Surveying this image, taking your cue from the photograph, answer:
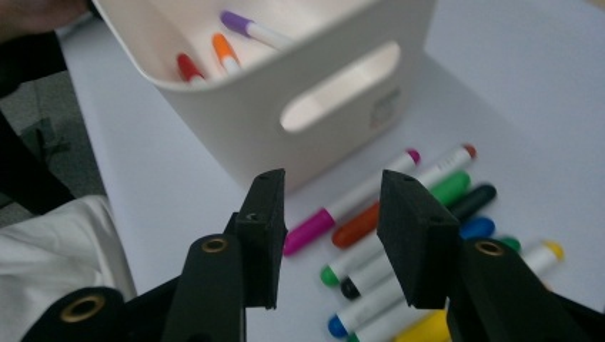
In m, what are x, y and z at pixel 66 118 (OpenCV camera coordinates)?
(-1.018, -0.225, 1.328)

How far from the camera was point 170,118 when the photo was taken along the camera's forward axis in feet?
1.052

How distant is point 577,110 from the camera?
263 millimetres

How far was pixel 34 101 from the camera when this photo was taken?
4.603 ft

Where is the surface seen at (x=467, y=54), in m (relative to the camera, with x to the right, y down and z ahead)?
(0.164, -0.116, 0.307)

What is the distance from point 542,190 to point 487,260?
0.229m

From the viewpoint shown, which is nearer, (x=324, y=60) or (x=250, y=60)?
(x=324, y=60)

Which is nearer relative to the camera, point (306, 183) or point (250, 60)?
point (306, 183)

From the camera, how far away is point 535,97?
0.900 feet

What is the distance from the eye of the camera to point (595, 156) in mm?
243

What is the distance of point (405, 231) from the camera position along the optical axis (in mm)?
77

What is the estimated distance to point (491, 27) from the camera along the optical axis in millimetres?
320

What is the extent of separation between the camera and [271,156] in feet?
0.648

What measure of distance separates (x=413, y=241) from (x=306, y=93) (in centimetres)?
11.0

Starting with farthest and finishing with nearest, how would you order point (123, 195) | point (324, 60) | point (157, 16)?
point (157, 16)
point (123, 195)
point (324, 60)

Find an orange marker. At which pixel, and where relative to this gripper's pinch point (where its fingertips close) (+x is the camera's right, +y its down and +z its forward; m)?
(223,52), offset (-0.093, -0.133, 0.216)

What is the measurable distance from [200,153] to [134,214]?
3.11 inches

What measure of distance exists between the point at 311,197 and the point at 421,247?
191 millimetres
